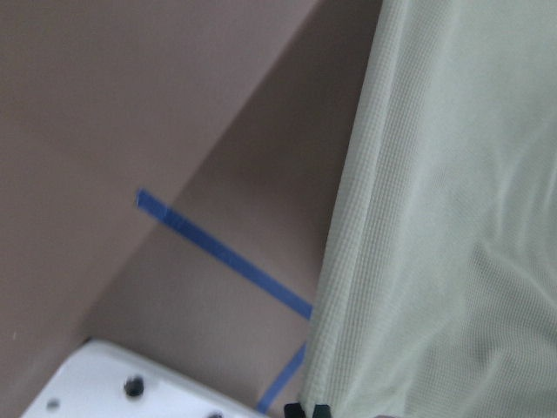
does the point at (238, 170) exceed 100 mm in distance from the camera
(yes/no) Yes.
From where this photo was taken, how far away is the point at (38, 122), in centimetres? 19.9 cm from the camera.
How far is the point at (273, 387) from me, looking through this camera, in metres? The camera is 0.289 m from the point at (273, 387).
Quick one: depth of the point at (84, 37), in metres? Maybe 0.197 m.
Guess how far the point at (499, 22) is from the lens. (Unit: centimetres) The camera is 26.6 cm from the point at (499, 22).
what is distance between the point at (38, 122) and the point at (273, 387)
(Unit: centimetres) 22.4 cm or so.
